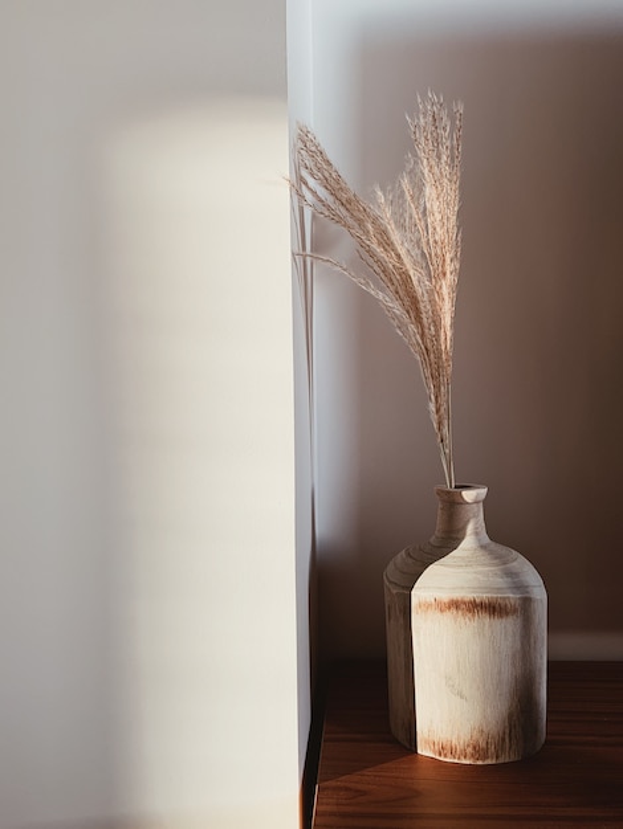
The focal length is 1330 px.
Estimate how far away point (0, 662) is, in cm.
118.4
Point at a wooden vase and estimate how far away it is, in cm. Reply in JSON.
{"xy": [477, 642], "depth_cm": 120.2}
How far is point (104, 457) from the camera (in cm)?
116.9
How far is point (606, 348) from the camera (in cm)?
144.9
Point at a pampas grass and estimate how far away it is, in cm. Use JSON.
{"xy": [404, 244], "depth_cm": 122.4}
